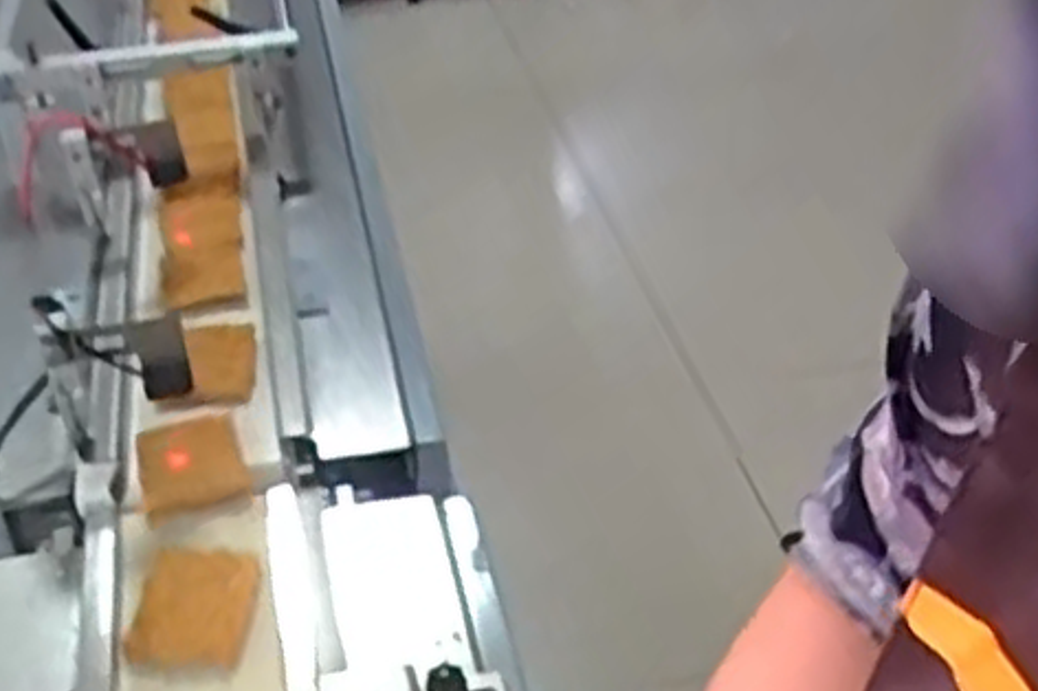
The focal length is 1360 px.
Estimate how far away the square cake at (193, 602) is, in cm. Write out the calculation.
Edges: (134, 612), (255, 612)
Physical span ≈ 7.3 cm
Span in the image = 255 - 134 = 121 px
Depth = focal length × physical span / span in the image = 1360 × 7.3 / 121 = 82.0 cm
